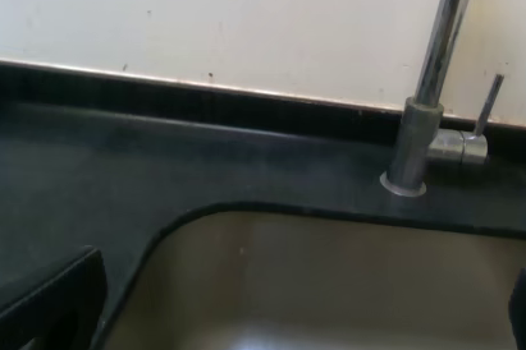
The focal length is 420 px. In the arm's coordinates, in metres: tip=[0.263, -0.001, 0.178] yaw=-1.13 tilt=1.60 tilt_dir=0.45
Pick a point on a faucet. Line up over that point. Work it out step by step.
Faucet: pixel (425, 142)
Spot straight below the gripper: below the image
Error right in the image ≈ 0.120 m
Error up in the image ≈ 0.291 m
Image right, in the arm's axes = (cos(yaw), sin(yaw)) = (cos(-1.13), sin(-1.13)) = (0.427, -0.904)
Image up, in the arm's axes = (-sin(yaw), cos(yaw)) = (0.904, 0.427)
Move = error right * image right + error up * image up = 0.120 * (0.427, -0.904) + 0.291 * (0.904, 0.427) = (0.314, 0.016) m
Target = tip + move = (0.263, -0.001) + (0.314, 0.016) = (0.577, 0.015) m
Length of the move = sqrt(0.314^2 + 0.016^2) = 0.314 m
Lined up before the move (within 0.02 m)? 0.314 >= 0.02, so no
